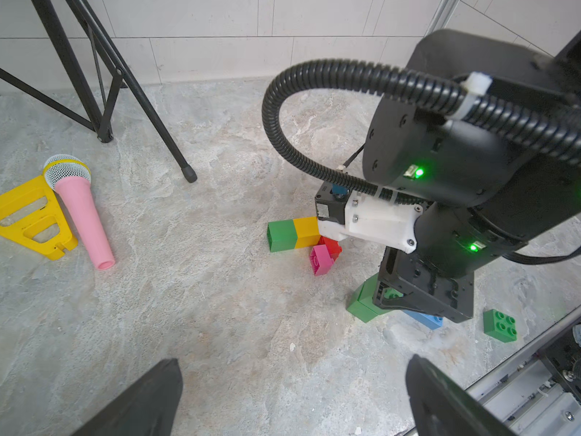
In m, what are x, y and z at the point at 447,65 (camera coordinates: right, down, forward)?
(0.068, -0.061, 0.106)

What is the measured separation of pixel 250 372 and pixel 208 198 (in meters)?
0.246

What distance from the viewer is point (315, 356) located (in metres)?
0.289

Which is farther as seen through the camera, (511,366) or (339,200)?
(511,366)

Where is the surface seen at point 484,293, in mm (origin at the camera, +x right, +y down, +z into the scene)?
(307, 111, 373)

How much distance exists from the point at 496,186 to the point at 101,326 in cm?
38.5

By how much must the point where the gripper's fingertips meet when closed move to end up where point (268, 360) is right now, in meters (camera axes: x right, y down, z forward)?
(-0.027, 0.102, 0.187)

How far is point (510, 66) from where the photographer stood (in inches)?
4.24

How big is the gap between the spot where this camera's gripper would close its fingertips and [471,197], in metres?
0.133

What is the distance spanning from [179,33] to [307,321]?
1.931 ft

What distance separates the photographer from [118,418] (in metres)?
0.062

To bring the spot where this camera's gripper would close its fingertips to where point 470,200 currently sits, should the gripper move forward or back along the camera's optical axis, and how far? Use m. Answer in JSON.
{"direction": "forward", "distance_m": 0.052}

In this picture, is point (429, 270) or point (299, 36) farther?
point (299, 36)

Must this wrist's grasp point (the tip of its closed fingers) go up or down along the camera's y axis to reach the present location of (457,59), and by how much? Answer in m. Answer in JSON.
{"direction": "up", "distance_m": 0.117}

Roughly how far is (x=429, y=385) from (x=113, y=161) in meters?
0.497

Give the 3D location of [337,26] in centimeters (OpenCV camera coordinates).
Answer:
(12.2, -45.5, 64.0)

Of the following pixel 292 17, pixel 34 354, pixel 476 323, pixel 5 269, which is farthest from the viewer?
pixel 292 17

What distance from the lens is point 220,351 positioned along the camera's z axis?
27.9cm

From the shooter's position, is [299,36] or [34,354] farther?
[299,36]

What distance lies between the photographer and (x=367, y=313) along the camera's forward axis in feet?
1.001

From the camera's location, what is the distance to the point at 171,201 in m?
0.385

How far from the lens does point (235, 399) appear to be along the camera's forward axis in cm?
25.6

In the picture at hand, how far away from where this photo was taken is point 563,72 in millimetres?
114

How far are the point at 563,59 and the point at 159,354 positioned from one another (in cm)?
38.4

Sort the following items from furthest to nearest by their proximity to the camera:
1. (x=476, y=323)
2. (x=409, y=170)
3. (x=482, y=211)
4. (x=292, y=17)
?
(x=292, y=17)
(x=476, y=323)
(x=482, y=211)
(x=409, y=170)

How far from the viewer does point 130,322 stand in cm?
28.4

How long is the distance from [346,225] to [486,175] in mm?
113
